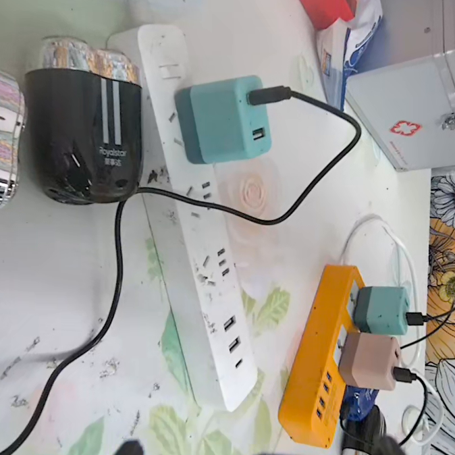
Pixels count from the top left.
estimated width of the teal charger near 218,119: 5.0 centimetres
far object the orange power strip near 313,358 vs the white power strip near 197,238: the orange power strip
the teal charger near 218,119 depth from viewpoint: 24.3 centimetres
